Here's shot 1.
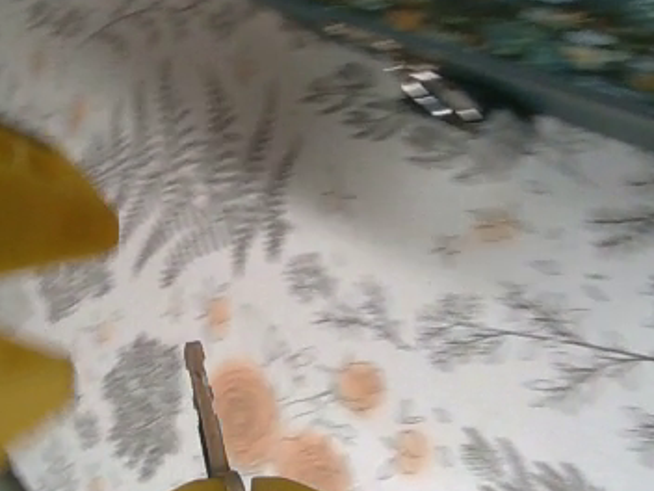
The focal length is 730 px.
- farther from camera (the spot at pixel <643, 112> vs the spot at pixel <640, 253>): the spot at pixel <640, 253>
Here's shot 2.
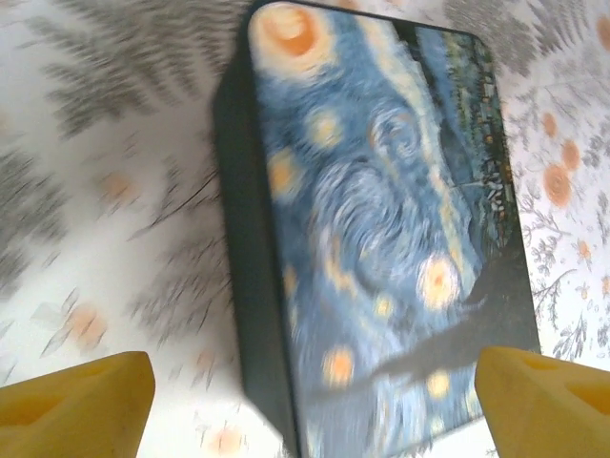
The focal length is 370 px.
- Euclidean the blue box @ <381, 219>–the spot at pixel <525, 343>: 9.7 centimeters
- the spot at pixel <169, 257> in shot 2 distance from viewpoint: 17.9 centimeters
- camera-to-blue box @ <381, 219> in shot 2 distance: 14.3 centimeters
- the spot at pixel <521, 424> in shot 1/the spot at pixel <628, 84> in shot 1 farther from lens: the spot at pixel <521, 424> in shot 1
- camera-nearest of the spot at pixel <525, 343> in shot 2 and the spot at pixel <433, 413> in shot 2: the spot at pixel <433, 413> in shot 2
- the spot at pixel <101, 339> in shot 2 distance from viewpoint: 16.3 centimeters
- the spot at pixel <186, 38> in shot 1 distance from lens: 32.5 centimeters
